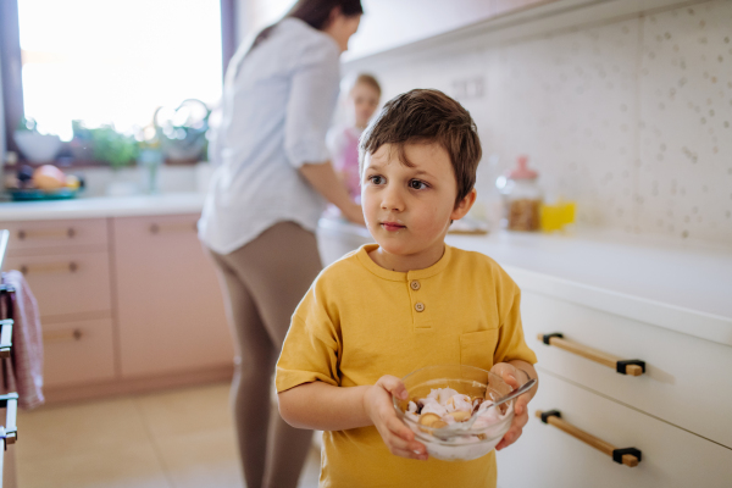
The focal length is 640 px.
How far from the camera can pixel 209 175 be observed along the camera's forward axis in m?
3.25

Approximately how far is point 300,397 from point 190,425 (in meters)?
1.81

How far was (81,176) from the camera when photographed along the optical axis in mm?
3111

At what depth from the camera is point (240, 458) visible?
169cm

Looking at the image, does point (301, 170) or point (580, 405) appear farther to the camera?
point (301, 170)

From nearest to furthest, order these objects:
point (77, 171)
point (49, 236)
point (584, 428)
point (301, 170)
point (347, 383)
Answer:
1. point (347, 383)
2. point (584, 428)
3. point (301, 170)
4. point (49, 236)
5. point (77, 171)

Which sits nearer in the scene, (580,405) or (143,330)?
(580,405)

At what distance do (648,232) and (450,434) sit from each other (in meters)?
1.24

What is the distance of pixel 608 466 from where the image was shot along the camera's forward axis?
3.61 feet

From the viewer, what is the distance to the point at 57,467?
6.85ft

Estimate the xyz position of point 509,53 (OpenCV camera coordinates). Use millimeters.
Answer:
(459, -611, 2045)

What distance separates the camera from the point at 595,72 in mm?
1754

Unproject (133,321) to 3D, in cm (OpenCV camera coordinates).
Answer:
(-97, 32, 268)

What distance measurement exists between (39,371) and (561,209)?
1.37 m

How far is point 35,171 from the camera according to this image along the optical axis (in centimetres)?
296

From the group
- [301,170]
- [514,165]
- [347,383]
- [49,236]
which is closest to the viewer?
[347,383]

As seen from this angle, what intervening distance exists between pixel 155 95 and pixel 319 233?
5.94 feet

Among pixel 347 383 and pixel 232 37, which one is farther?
pixel 232 37

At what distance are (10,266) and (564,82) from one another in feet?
6.93

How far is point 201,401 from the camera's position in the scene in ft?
8.77

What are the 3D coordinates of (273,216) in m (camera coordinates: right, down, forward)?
(-0.22, -0.06, 1.50)

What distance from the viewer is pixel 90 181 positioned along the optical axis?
125 inches

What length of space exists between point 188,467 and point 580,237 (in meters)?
1.43
